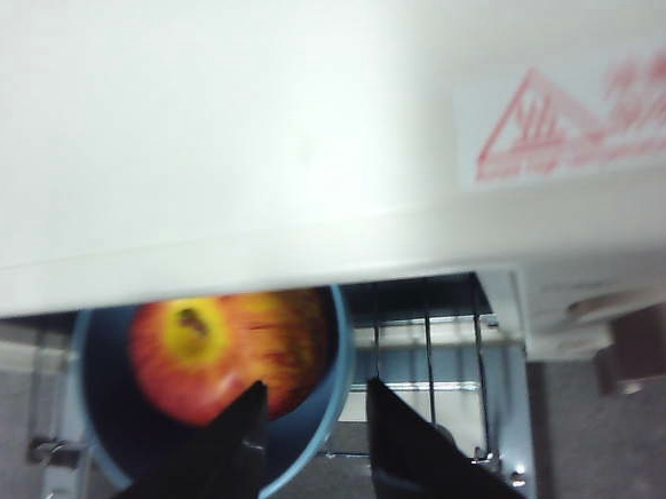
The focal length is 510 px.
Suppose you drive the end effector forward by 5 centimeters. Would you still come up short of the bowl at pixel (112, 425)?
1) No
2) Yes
2
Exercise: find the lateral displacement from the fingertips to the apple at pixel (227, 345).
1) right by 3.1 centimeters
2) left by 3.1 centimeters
2
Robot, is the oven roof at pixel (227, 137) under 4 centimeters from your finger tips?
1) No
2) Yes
1
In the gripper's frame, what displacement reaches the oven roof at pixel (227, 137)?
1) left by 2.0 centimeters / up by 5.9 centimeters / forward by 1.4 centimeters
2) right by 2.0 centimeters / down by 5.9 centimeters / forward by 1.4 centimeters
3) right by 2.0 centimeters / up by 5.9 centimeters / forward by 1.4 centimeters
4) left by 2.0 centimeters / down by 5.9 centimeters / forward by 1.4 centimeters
1
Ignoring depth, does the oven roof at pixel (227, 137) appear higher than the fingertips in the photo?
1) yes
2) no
1
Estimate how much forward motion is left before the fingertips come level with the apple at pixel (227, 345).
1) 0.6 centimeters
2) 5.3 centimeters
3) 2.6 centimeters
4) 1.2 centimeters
2
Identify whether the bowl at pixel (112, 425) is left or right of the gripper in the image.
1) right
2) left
2
